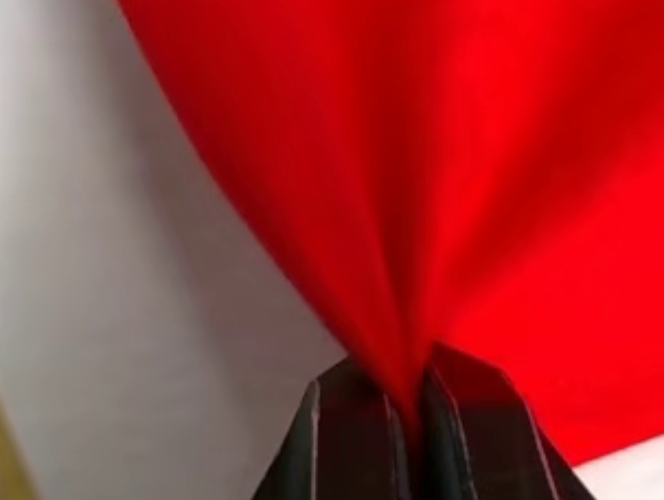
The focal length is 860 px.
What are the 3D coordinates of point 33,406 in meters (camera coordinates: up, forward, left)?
(-0.021, 0.117, 0.040)

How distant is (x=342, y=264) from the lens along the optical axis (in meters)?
0.104

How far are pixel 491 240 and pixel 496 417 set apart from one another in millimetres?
36

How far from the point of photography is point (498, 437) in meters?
0.070

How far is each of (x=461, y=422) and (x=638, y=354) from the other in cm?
4.7

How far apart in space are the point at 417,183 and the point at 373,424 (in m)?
0.041

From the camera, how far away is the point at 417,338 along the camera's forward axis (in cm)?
9.5

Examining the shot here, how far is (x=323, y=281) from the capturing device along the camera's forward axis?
10.5 centimetres

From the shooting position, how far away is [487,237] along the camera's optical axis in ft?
0.344

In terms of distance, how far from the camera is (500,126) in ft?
0.365

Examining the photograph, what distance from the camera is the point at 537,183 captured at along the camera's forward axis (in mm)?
109

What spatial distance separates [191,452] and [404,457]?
0.046m

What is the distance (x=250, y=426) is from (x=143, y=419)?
0.049 feet

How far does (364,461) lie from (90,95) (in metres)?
0.080

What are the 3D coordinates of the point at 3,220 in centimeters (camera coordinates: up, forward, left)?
(0.4, 12.5, 4.7)

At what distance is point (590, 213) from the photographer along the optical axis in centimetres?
11.1

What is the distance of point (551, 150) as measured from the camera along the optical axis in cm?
11.2

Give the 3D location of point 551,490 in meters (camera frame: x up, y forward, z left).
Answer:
(-0.019, 0.066, -0.017)

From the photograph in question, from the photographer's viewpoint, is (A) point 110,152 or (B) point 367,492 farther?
(A) point 110,152

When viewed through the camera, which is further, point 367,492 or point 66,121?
point 66,121

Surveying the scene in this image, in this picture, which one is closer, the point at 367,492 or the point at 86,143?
the point at 367,492
